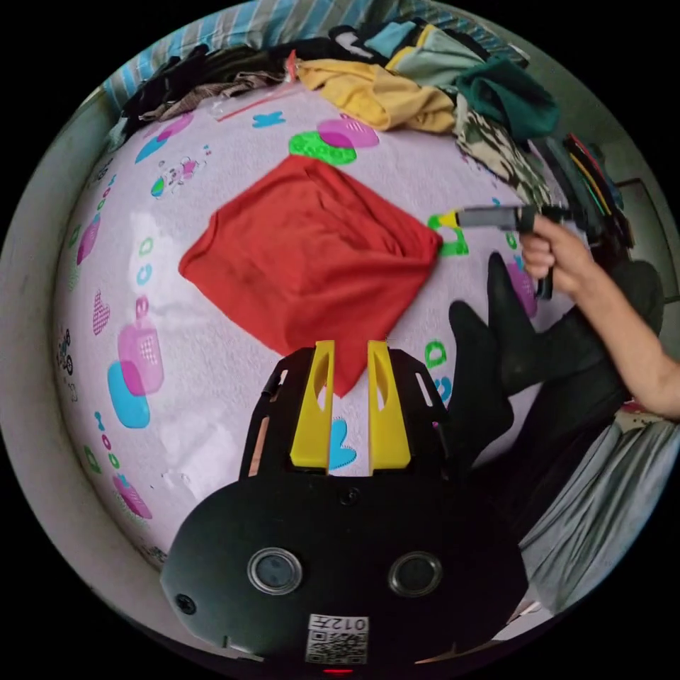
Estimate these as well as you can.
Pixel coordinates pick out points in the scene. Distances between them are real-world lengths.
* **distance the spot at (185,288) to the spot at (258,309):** 12.9 cm.
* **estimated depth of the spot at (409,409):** 7.9 cm.
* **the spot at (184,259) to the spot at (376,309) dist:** 28.1 cm.
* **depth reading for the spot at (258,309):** 23.4 cm.
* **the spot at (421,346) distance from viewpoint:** 27.2 cm.
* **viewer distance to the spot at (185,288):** 23.2 cm.
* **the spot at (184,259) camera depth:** 21.6 cm.
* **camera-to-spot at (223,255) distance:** 23.0 cm.
